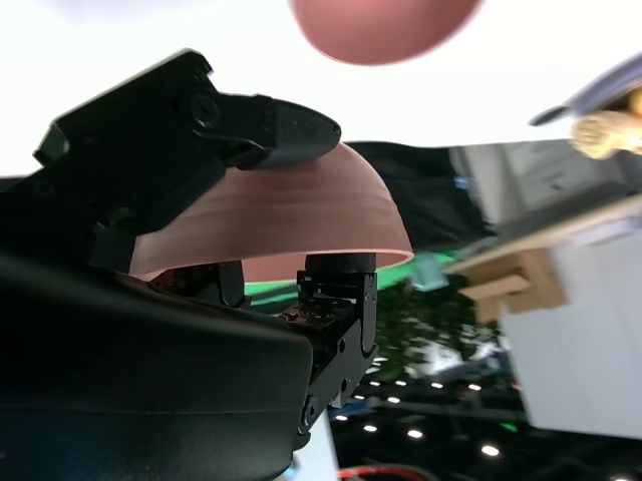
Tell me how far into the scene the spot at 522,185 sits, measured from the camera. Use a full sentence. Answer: The camera sees the spot at 522,185 at a depth of 1.81 metres.
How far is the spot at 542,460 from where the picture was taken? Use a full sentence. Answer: The spot at 542,460 sits 3.76 metres from the camera.
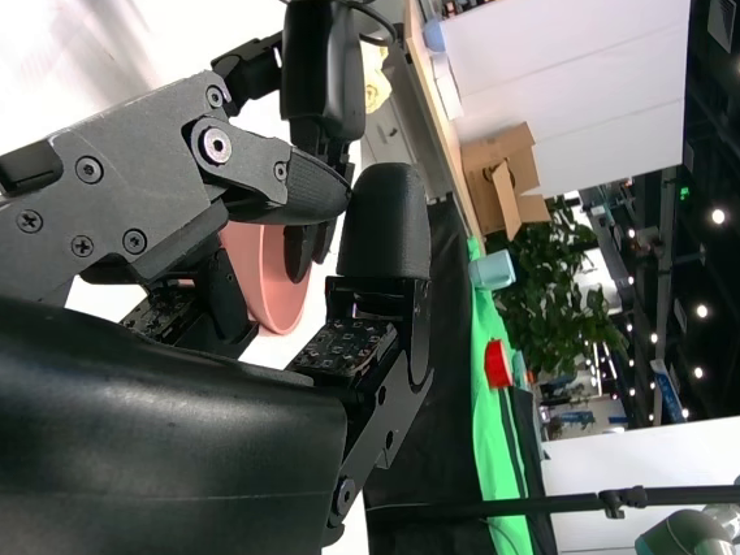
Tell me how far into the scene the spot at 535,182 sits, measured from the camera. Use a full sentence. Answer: The camera sees the spot at 535,182 at a depth of 2.36 metres.
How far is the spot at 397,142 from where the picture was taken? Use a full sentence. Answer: The spot at 397,142 sits 2.03 metres from the camera.
